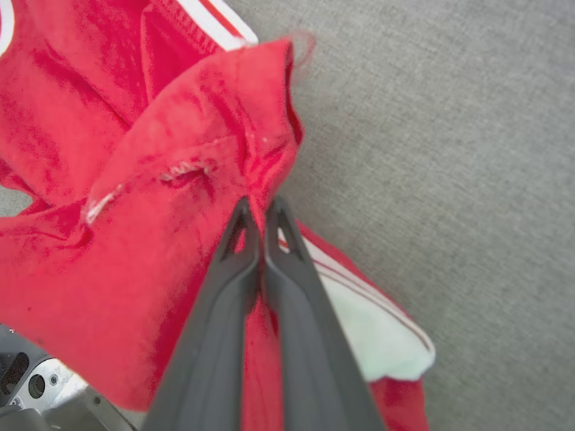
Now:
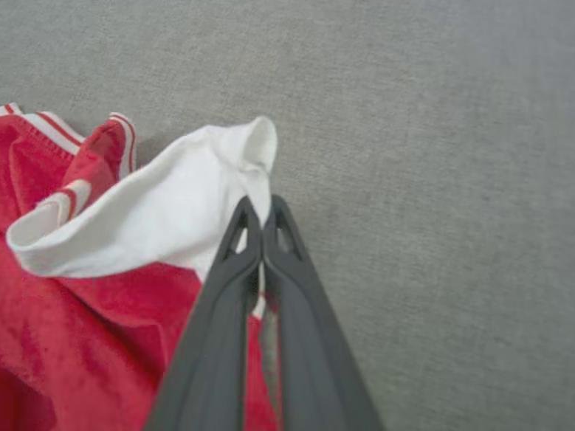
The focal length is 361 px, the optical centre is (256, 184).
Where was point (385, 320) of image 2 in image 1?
out of view
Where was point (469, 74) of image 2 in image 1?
out of view
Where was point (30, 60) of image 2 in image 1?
out of view
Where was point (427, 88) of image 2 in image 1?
out of view
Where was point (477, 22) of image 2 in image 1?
out of view
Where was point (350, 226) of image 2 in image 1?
out of view
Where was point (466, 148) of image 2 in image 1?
out of view
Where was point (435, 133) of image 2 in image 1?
out of view
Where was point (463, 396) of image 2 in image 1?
out of view
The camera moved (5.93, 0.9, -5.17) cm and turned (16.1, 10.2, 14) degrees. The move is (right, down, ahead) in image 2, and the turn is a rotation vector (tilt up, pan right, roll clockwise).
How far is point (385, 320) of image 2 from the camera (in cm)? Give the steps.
Same point in image 1: out of view, so can't triangulate
Estimated depth: about 17.6 cm
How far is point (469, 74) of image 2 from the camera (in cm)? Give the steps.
Same point in image 1: out of view, so can't triangulate
Estimated depth: about 22.3 cm
